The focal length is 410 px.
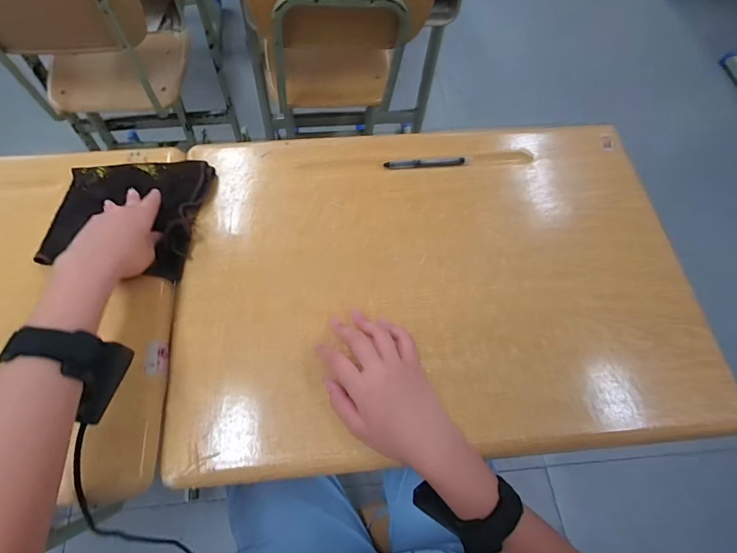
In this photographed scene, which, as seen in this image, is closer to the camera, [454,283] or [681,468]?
[454,283]

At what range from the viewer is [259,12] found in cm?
75.6

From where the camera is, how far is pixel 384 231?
49.1 cm

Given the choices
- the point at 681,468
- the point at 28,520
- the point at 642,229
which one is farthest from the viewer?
the point at 681,468

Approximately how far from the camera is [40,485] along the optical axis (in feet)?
0.804

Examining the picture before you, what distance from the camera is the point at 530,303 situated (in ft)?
1.535

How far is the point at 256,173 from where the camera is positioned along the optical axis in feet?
1.678

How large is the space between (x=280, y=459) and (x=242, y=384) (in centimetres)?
8.1

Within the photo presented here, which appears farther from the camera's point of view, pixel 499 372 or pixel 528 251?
pixel 528 251

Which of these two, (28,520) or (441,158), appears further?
(441,158)

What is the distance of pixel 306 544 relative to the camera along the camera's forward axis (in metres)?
0.543

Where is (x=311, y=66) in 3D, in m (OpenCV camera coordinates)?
(-0.150, -0.538, 1.063)

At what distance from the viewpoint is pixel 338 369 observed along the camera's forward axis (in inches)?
15.20

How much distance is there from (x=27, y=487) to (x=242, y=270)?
0.884 ft

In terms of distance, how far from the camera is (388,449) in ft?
1.204

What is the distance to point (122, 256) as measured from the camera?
1.145 feet

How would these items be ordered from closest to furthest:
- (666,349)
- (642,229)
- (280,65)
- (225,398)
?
(225,398) < (666,349) < (642,229) < (280,65)

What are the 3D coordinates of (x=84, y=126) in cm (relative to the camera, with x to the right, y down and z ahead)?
(-87.6, -46.1, 122.2)

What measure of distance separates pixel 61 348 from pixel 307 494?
417 millimetres

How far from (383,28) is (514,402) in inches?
38.07

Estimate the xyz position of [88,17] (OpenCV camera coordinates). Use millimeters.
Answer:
(-512, -471, 729)

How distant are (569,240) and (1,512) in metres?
0.571

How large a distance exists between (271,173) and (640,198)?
0.474 metres
